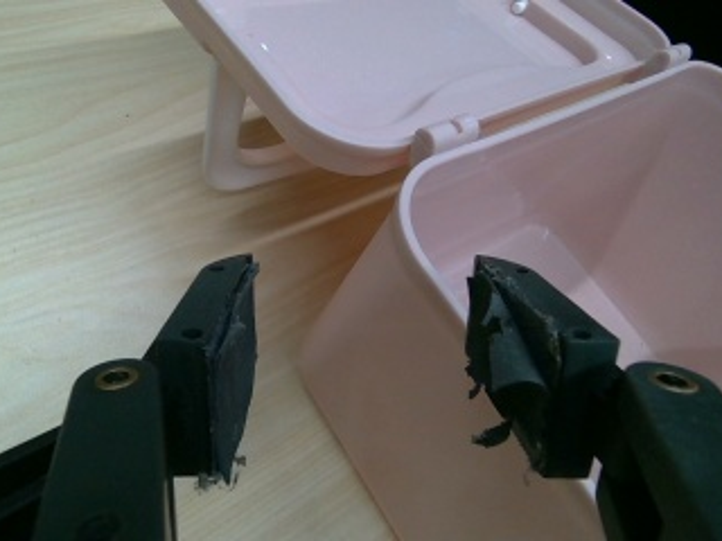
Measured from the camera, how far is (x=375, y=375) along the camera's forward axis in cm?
17.0

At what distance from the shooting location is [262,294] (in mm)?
242

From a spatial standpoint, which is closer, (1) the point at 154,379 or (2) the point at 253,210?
(1) the point at 154,379

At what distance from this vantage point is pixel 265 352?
0.229 m

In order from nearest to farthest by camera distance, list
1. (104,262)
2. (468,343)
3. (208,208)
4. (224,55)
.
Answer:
(468,343)
(224,55)
(104,262)
(208,208)

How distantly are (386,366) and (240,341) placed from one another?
83mm

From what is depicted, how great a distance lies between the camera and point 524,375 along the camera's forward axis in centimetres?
8.1

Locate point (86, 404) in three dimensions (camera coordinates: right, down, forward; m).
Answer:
(-0.036, 0.018, 0.062)

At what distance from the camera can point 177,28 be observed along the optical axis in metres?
0.307

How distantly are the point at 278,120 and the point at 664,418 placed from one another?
126mm

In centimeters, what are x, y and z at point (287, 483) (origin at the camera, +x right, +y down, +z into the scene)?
(-3.1, 9.1, 20.6)

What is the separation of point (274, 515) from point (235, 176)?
15.3 cm

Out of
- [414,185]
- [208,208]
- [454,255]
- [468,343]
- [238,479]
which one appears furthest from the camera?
[454,255]

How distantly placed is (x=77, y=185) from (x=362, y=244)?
0.151 metres

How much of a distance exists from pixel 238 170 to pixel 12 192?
10.8cm

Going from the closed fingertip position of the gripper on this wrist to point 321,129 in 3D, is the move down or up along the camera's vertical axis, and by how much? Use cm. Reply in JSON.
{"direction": "up", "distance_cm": 4.9}

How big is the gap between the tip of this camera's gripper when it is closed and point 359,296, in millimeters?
48

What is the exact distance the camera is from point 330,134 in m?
0.143

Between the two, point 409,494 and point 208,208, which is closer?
point 409,494

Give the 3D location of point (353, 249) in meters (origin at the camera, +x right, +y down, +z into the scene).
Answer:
(-0.005, -0.012, 0.275)

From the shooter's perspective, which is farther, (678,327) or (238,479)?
(678,327)

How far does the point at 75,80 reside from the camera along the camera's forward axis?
0.856 feet

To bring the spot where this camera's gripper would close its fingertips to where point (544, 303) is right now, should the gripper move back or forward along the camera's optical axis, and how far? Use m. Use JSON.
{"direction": "back", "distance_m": 0.029}

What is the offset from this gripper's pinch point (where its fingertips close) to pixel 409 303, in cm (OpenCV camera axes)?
(1.3, 0.2, 2.3)

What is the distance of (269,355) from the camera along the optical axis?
0.229m

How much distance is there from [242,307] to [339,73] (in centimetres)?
14.4

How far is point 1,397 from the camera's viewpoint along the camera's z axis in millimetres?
181
